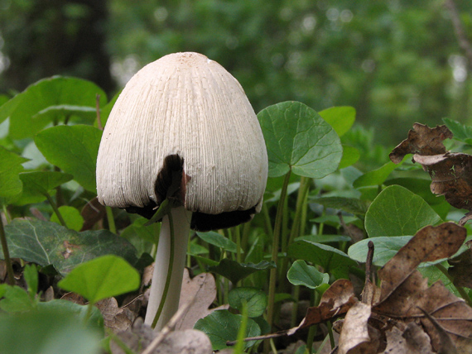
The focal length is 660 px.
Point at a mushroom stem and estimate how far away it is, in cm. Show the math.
Location: (164, 266)
Endpoints: (156, 329), (180, 207)
Size in the image = √((180 - 156)² + (329 - 207)²) = 124 px
Real size ≈ 3.8 cm
Depth = focal length · real size / size in the image = 660 · 3.8 / 124 = 20.2 cm
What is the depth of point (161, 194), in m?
0.19
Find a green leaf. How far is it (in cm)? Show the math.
Location: (299, 141)
Endpoints: (262, 110), (335, 169)
Size in the image = √((335 - 262)² + (169 - 110)²) = 94 px
Real size ≈ 3.2 cm
Depth = focal length · real size / size in the image = 660 · 3.2 / 94 = 22.5 cm
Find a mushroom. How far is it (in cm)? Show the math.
Location: (181, 159)
Endpoints: (159, 327), (189, 52)
Size in the image = √((189 - 159)² + (327 - 52)²) = 277 px
Real size ≈ 7.9 cm
Depth = focal length · real size / size in the image = 660 · 7.9 / 277 = 18.8 cm
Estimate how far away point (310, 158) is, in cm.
22.1
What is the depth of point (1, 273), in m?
0.22
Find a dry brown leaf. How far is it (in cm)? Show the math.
Location: (421, 253)
Endpoints: (381, 283), (459, 226)
Size in the image = √((459 - 381)² + (283 - 226)²) = 97 px
Real size ≈ 2.6 cm
Depth = focal length · real size / size in the image = 660 · 2.6 / 97 = 17.7 cm
